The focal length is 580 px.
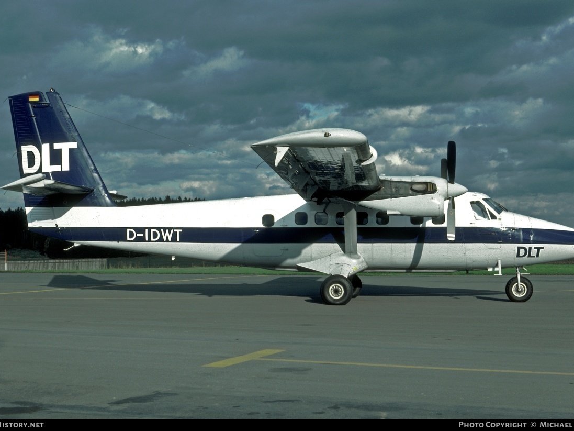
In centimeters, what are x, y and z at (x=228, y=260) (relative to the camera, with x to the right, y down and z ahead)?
(-187, 143, 1855)

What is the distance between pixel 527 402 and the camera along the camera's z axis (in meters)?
6.01

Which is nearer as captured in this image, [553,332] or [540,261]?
[553,332]

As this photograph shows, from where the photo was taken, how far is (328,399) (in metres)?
6.28

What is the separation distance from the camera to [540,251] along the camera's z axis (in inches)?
667

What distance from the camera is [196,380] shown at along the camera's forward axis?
7.21 metres

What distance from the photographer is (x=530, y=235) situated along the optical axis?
17.0 meters

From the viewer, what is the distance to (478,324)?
12.3 m

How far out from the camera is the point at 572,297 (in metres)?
18.7

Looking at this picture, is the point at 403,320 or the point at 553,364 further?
the point at 403,320

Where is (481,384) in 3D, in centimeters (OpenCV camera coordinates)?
(234, 203, 690)

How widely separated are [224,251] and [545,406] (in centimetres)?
1338

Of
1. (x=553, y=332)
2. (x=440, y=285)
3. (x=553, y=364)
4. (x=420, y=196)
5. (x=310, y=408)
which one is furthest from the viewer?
(x=440, y=285)

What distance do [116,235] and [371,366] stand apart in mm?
12715

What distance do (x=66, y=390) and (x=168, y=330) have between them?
512 centimetres

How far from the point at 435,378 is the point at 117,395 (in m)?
3.85

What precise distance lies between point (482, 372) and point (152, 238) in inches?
514

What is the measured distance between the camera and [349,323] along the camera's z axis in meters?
12.7

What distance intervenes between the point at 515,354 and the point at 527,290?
8.72 m

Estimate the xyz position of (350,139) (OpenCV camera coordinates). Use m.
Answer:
(1.37, -1.63, 12.33)

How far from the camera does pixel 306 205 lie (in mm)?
18010

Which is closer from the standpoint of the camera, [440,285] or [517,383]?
[517,383]

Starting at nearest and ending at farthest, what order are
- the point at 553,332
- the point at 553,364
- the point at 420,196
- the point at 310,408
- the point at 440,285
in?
the point at 310,408 < the point at 553,364 < the point at 553,332 < the point at 420,196 < the point at 440,285
